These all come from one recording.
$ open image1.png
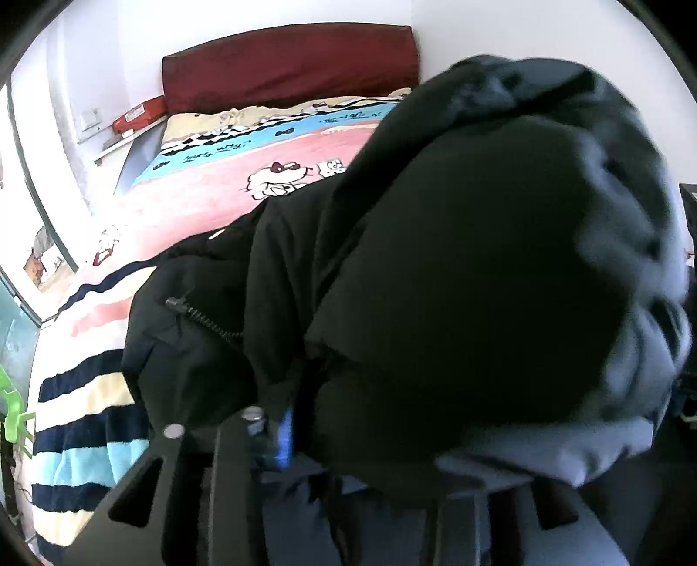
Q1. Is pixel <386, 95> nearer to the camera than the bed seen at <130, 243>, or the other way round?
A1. the bed seen at <130, 243>

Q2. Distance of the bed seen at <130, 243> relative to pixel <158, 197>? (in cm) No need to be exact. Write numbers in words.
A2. twenty-three centimetres

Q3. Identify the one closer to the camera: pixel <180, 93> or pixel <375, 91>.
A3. pixel <180, 93>

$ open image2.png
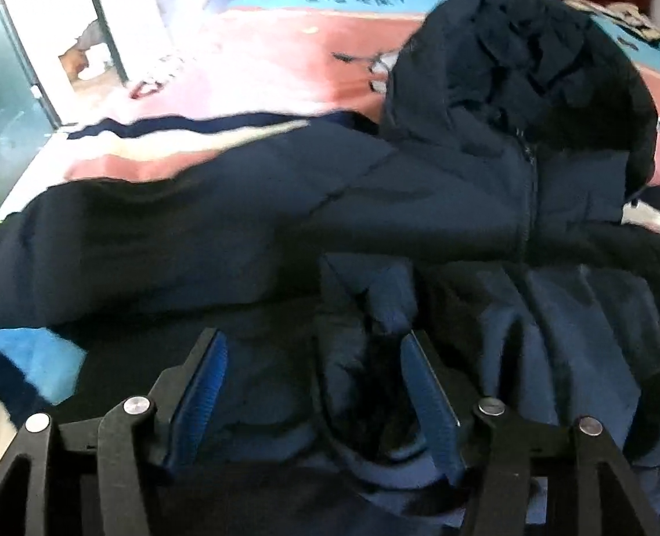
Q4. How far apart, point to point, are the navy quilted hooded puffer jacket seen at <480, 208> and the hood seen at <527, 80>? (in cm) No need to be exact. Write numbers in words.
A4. twenty-three centimetres

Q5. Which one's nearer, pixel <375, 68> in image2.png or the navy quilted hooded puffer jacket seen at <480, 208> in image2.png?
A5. the navy quilted hooded puffer jacket seen at <480, 208> in image2.png

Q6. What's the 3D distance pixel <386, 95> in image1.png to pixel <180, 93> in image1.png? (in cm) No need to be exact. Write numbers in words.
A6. one hundred eighteen centimetres

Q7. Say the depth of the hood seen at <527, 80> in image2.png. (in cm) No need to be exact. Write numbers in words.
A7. thirty-three centimetres

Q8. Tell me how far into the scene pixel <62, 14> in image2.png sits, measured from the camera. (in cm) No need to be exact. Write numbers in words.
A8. one hundred fifty-two centimetres

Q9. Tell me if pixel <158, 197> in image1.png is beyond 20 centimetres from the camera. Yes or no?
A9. yes

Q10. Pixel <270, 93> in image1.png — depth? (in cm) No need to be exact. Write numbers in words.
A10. one hundred nine centimetres

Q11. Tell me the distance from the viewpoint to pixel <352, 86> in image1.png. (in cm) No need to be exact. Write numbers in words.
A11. one hundred eighteen centimetres

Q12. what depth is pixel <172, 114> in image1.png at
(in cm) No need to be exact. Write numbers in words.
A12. ninety-seven centimetres

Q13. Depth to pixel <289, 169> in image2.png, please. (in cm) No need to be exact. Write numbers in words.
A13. twenty-five centimetres

